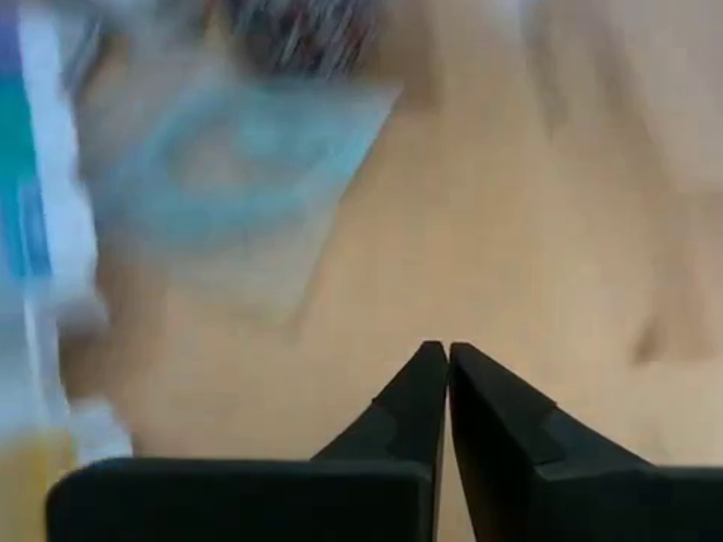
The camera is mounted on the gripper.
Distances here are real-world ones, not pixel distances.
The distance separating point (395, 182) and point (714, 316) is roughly 4.7 inches.
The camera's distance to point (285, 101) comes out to 7.4 inches.
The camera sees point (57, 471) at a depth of 4.6 inches.
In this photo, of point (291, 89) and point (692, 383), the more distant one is point (291, 89).
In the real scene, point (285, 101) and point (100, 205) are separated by 2.9 inches, point to point.
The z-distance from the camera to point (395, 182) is 6.8 inches.
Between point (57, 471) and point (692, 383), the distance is 6.9 inches.
